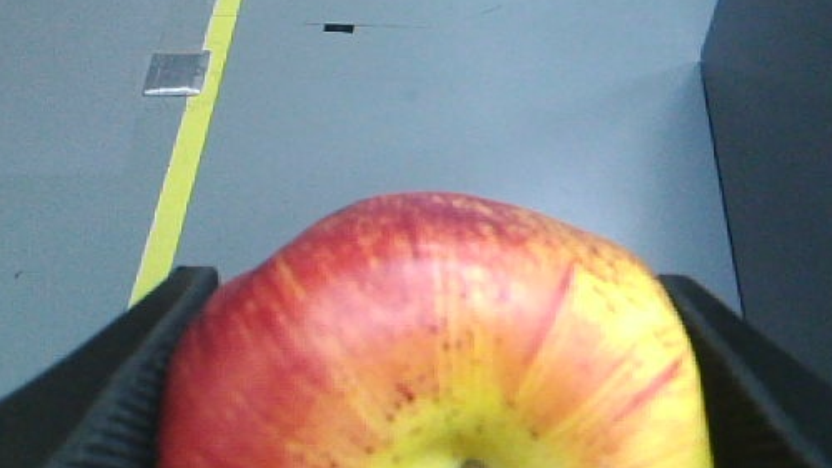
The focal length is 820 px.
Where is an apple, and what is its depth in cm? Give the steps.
Location: (448, 372)
Opposite edges: (168, 372), (696, 372)
Size in the image = 696 - 168 = 528 px
True size ≈ 6.7 cm
Distance from the camera = focal length × true size / size in the image = 820 × 6.7 / 528 = 10.4 cm
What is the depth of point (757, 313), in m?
1.217
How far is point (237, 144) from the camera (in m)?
1.561
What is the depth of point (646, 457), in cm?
9.8
